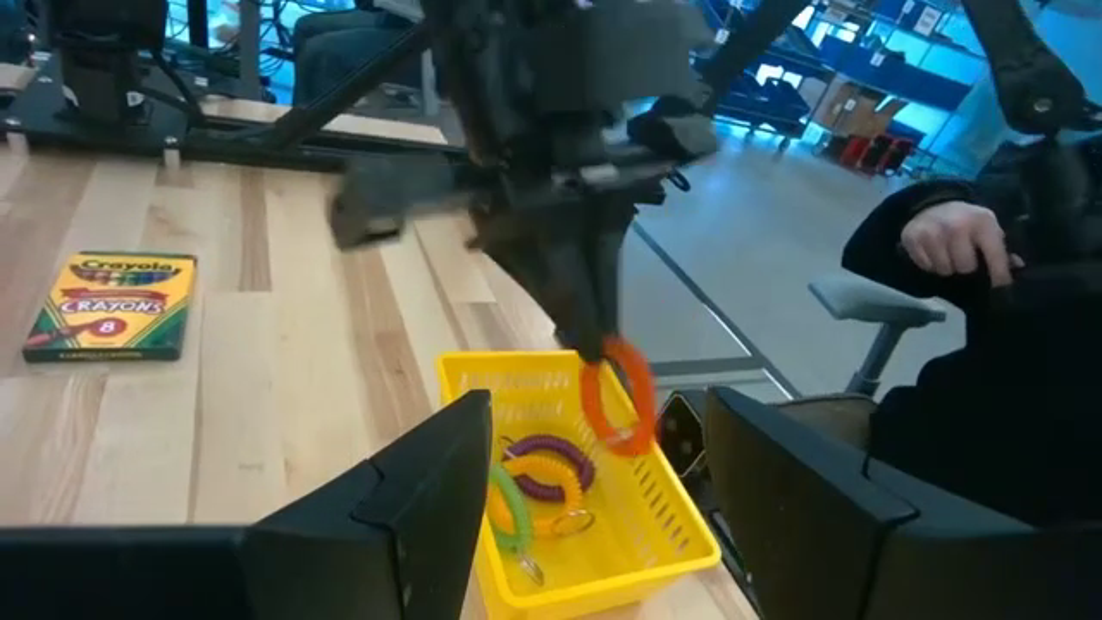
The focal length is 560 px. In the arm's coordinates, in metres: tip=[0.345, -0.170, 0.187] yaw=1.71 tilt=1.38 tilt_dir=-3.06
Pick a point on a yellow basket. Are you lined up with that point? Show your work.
Yellow basket: at (648, 543)
Going straight down, the gripper lands: below the image
Error right in the image ≈ 0.090 m
Error up in the image ≈ 0.111 m
Image right, in the arm's axes = (cos(yaw), sin(yaw)) = (cos(1.71), sin(1.71)) = (-0.139, 0.990)
Image up, in the arm's axes = (-sin(yaw), cos(yaw)) = (-0.990, -0.139)
Move = error right × image right + error up × image up = 0.090 × (-0.139, 0.990) + 0.111 × (-0.990, -0.139) = (-0.122, 0.074) m
Goal = tip + move = (0.345, -0.170) + (-0.122, 0.074) = (0.223, -0.096) m
Length of the move = √((-0.122)² + 0.074²) = 0.143 m
Lined up (within 0.02 m)? 0.143 ≥ 0.02, so no
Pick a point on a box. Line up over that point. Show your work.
Box: at (112, 317)
Going straight down, the gripper lands: below the image
Error right in the image ≈ -0.242 m
Error up in the image ≈ 0.203 m
Image right, in the arm's axes = (cos(yaw), sin(yaw)) = (cos(1.71), sin(1.71)) = (-0.139, 0.990)
Image up, in the arm's axes = (-sin(yaw), cos(yaw)) = (-0.990, -0.139)
Move = error right × image right + error up × image up = -0.242 × (-0.139, 0.990) + 0.203 × (-0.990, -0.139) = (-0.167, -0.268) m
Goal = tip + move = (0.345, -0.170) + (-0.167, -0.268) = (0.178, -0.438) m
Length of the move = √((-0.167)² + (-0.268)²) = 0.316 m
Already lined up (within 0.02 m)? 0.316 ≥ 0.02, so no
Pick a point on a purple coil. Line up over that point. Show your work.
Purple coil: at (541, 491)
Going straight down, the gripper lands: below the image
Error right in the image ≈ 0.031 m
Error up in the image ≈ 0.137 m
Image right, in the arm's axes = (cos(yaw), sin(yaw)) = (cos(1.71), sin(1.71)) = (-0.139, 0.990)
Image up, in the arm's axes = (-sin(yaw), cos(yaw)) = (-0.990, -0.139)
Move = error right × image right + error up × image up = 0.031 × (-0.139, 0.990) + 0.137 × (-0.990, -0.139) = (-0.140, 0.012) m
Goal = tip + move = (0.345, -0.170) + (-0.140, 0.012) = (0.205, -0.158) m
Length of the move = √((-0.140)² + 0.012²) = 0.141 m
Already lined up (within 0.02 m)? 0.141 ≥ 0.02, so no
